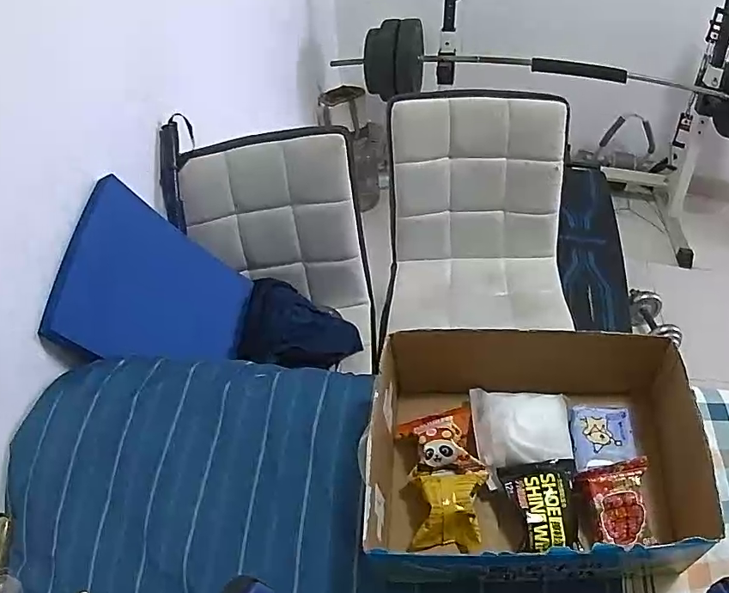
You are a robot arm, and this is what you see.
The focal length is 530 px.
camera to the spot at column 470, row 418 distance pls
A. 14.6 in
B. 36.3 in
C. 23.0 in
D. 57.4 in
C
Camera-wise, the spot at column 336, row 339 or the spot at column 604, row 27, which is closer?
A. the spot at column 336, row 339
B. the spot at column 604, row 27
A
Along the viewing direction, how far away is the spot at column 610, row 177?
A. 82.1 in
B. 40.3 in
A
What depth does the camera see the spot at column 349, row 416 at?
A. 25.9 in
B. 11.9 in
A
